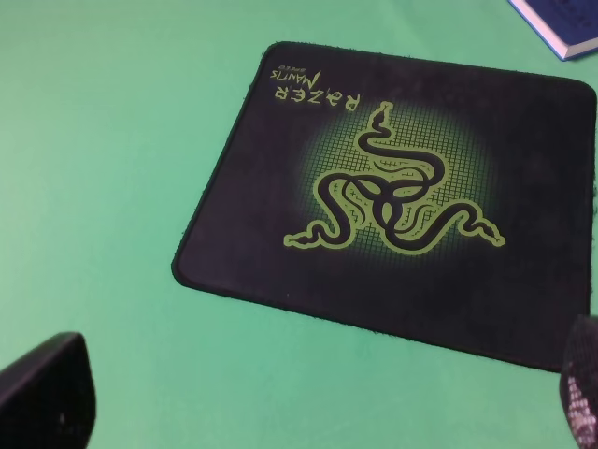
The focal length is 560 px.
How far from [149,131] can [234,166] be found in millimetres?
82

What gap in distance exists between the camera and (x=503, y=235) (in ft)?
1.300

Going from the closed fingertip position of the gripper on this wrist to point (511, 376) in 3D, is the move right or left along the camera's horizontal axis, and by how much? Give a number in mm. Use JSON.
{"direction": "right", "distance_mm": 39}

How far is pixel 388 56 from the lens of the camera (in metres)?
0.493

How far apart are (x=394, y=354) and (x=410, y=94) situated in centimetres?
22.2

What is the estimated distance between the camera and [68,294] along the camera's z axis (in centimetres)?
39.3

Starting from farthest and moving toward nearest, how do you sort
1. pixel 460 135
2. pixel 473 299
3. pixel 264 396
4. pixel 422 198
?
pixel 460 135 > pixel 422 198 > pixel 473 299 > pixel 264 396

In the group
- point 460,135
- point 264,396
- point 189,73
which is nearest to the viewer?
point 264,396

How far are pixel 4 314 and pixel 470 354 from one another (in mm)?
310

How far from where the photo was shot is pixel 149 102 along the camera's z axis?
48.1 cm

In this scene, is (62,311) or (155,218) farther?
(155,218)

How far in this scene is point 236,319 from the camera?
377 mm

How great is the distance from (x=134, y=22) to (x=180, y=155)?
0.170 metres

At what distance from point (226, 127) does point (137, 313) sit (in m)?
0.168

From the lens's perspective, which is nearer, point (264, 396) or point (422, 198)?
point (264, 396)

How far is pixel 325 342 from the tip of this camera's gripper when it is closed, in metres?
0.245

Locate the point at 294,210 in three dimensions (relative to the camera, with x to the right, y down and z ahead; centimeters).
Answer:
(-0.7, -1.3, 41.6)

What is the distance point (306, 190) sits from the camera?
0.425 metres

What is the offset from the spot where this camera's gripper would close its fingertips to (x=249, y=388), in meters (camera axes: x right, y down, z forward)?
(-0.037, 0.069, 0.229)

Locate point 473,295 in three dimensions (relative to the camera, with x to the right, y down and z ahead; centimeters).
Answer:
(11.1, 4.4, 37.5)

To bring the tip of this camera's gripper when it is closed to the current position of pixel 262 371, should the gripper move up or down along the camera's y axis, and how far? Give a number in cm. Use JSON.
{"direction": "down", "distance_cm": 6.0}

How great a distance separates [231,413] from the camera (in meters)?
0.346

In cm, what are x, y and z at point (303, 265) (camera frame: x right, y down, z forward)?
(-0.1, 2.5, 39.3)

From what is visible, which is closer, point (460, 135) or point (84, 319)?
point (84, 319)

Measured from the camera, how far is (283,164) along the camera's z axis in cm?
43.9

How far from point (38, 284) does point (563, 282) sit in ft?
1.170

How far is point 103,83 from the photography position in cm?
49.6
